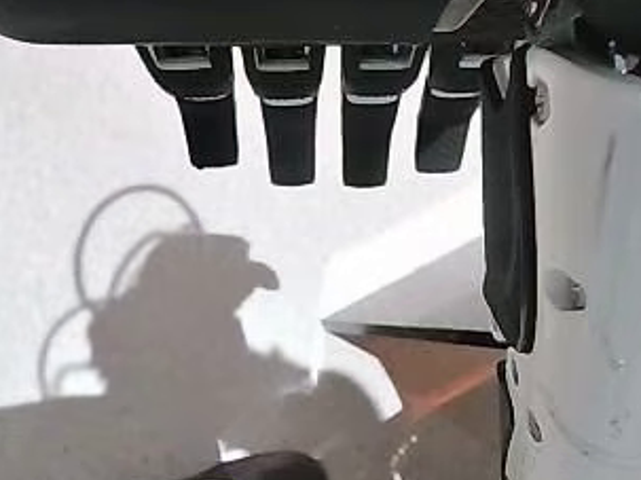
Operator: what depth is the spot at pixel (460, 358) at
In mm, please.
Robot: 616
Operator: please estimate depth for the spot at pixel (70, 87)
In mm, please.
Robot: 606
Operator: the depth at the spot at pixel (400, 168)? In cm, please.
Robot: 64.0
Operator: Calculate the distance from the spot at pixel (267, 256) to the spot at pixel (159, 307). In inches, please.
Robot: 4.0
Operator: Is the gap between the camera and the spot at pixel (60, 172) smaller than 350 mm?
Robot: Nope.
